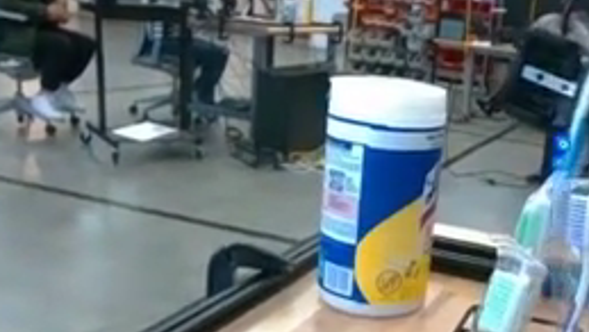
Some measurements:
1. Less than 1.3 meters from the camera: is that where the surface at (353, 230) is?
Yep
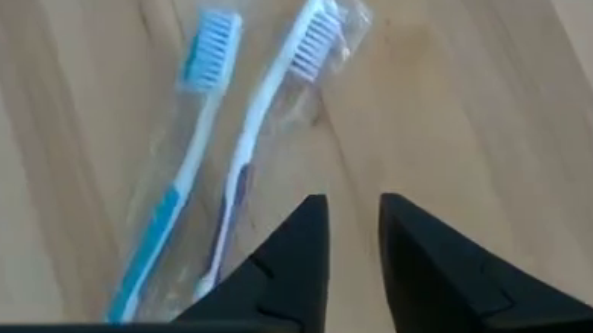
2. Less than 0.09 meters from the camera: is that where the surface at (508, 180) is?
Nope
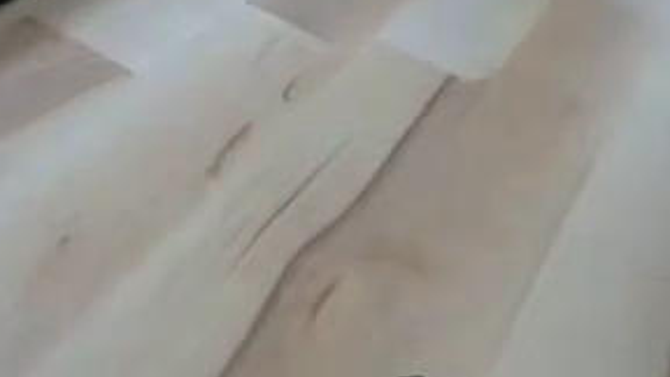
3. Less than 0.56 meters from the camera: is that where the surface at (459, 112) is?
Yep
